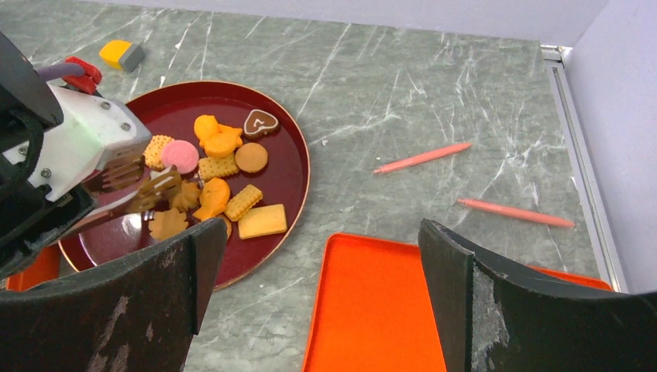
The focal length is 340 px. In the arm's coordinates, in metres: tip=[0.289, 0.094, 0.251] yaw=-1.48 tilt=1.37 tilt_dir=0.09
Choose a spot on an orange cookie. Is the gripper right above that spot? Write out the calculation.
Orange cookie: pixel (252, 156)
Going straight down, the gripper lands at: (330, 310)
Gap right in the picture ≈ -0.103 m
Gap up in the picture ≈ 0.185 m
Picture right, in the arm's axes = (cos(yaw), sin(yaw)) = (cos(-1.48), sin(-1.48)) = (0.091, -0.996)
Picture up, in the arm's axes = (-sin(yaw), cos(yaw)) = (0.996, 0.091)
Move = gap right × picture right + gap up × picture up = -0.103 × (0.091, -0.996) + 0.185 × (0.996, 0.091) = (0.175, 0.119) m
Goal = tip + move = (0.289, 0.094) + (0.175, 0.119) = (0.464, 0.213) m
Distance to move = √(0.175² + 0.119²) = 0.212 m
Lined up (within 0.02 m)? 0.212 ≥ 0.02, so no
